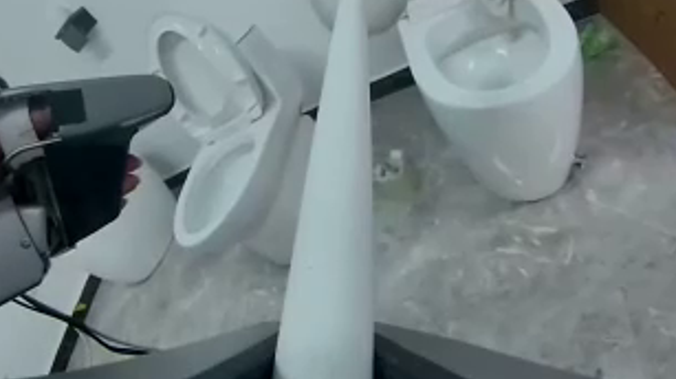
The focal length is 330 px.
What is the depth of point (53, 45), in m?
1.344
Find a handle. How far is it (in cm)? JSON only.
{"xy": [324, 245], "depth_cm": 10.1}
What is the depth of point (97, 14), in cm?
124.2
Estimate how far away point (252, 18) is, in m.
1.245
